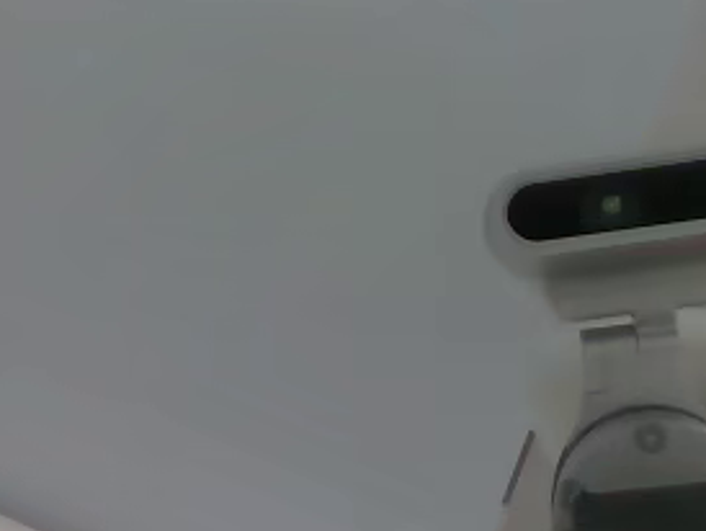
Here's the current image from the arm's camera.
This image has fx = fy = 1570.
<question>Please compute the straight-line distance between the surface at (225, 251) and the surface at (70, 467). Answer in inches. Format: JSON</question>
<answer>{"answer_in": 6}</answer>
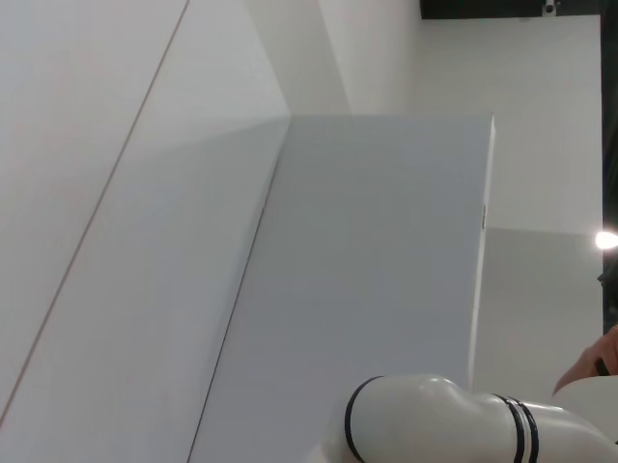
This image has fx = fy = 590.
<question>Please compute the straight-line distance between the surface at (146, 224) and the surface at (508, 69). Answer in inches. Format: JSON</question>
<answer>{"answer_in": 83}</answer>
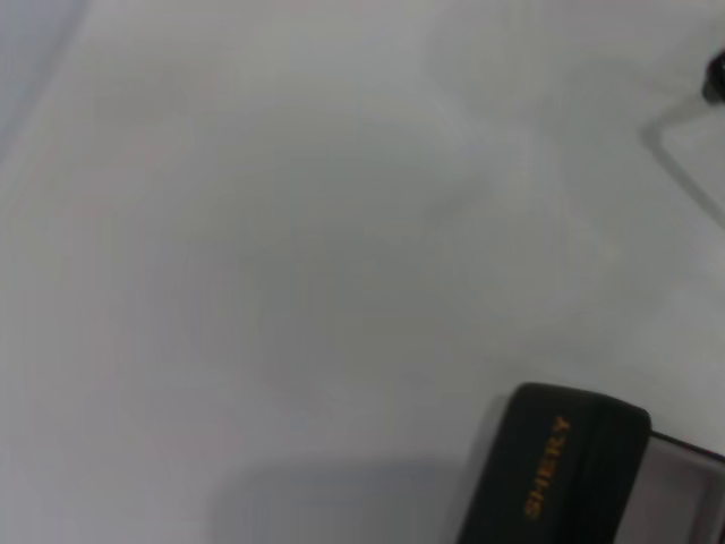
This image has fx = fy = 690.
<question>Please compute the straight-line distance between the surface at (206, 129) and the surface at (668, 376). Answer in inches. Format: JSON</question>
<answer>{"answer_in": 15}</answer>
